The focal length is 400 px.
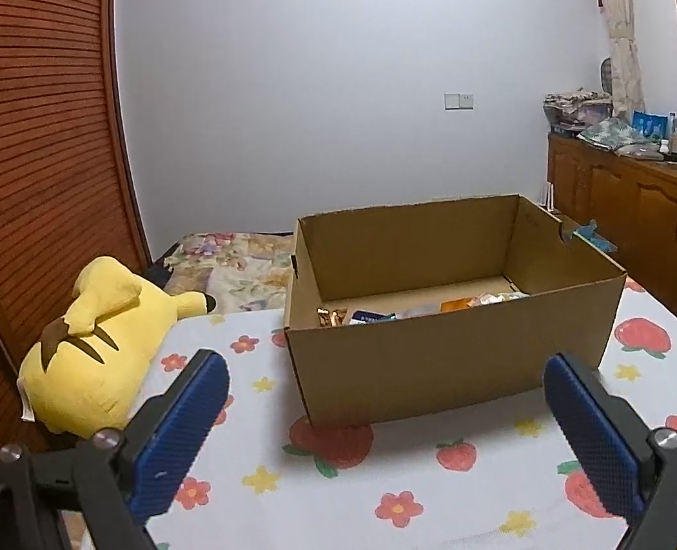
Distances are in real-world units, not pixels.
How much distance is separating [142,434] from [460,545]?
0.836 ft

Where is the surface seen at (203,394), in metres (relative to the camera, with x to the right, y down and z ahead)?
(-0.037, 0.033, 0.100)

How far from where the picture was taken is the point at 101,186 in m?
1.009

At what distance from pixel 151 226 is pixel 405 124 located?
1626 mm

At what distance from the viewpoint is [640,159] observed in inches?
51.81

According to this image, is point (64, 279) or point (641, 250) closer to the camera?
point (64, 279)

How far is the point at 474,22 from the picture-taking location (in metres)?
1.731

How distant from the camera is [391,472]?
0.978ft

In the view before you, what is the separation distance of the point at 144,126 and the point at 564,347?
7.510ft

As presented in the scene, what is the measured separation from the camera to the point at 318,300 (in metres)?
0.512

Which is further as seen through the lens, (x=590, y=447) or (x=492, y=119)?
(x=492, y=119)

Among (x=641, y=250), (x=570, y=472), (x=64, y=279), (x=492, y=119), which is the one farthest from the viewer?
(x=492, y=119)

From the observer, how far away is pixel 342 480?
29.8 cm

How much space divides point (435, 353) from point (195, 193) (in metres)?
2.125

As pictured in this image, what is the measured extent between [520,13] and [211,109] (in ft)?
5.958

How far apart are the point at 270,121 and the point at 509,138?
136.0 centimetres

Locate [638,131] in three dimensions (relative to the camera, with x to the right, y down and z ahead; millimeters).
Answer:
(1500, -703, 1475)

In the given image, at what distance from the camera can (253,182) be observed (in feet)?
7.014

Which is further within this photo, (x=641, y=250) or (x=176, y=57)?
(x=176, y=57)

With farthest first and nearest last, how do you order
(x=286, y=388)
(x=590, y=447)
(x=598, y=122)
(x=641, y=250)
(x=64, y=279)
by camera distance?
(x=598, y=122)
(x=641, y=250)
(x=64, y=279)
(x=286, y=388)
(x=590, y=447)

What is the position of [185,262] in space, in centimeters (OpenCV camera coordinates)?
(-53.4, -3.7, 130.7)

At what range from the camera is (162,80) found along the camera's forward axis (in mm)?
1843

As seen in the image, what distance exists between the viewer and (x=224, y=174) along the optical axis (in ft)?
6.922
